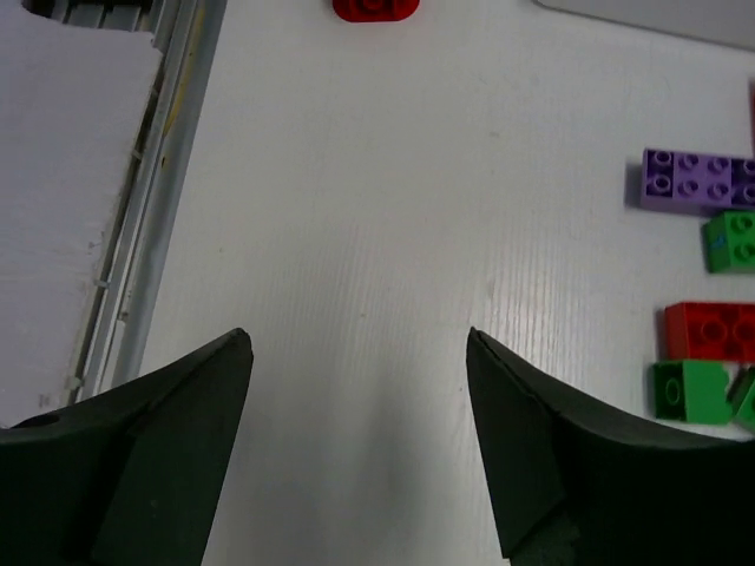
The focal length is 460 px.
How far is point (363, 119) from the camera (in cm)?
31.0
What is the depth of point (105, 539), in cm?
7.3
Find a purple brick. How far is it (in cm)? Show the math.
Location: (693, 183)
Opposite edges: (696, 213), (701, 154)
Size in the image = sqrt((701 - 696)^2 + (213 - 154)^2) = 59 px
Real size ≈ 3.4 cm
Distance = focal length * real size / size in the image = 460 * 3.4 / 59 = 26.5 cm
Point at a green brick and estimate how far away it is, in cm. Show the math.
Location: (690, 386)
Opposite edges: (689, 360), (694, 422)
Size in the image = sqrt((694 - 689)^2 + (422 - 360)^2) = 62 px
Real size ≈ 3.0 cm
Distance = focal length * real size / size in the image = 460 * 3.0 / 62 = 22.3 cm
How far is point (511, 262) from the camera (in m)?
0.28
